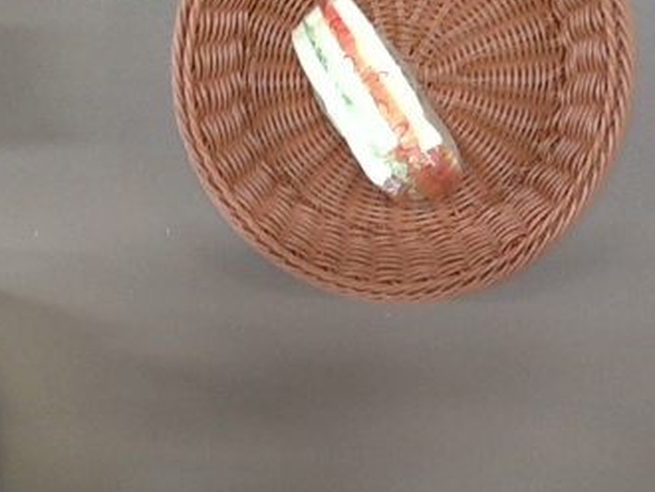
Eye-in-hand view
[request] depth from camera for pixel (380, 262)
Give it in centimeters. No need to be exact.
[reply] 55 cm
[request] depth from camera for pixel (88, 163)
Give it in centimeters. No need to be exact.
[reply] 59 cm
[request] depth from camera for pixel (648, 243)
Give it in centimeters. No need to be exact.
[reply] 55 cm
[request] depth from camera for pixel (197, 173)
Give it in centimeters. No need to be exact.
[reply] 58 cm
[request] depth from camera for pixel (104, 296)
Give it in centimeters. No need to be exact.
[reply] 62 cm
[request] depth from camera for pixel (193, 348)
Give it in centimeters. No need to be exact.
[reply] 62 cm
